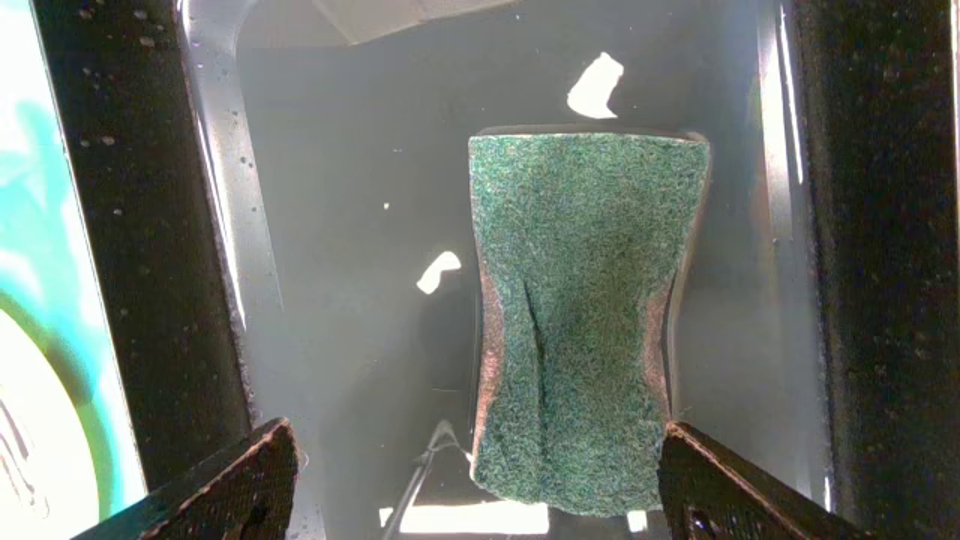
### Give the pixel coordinates of the green sponge.
[582, 300]

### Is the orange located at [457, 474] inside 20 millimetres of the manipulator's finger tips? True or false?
I don't see any orange in this image.

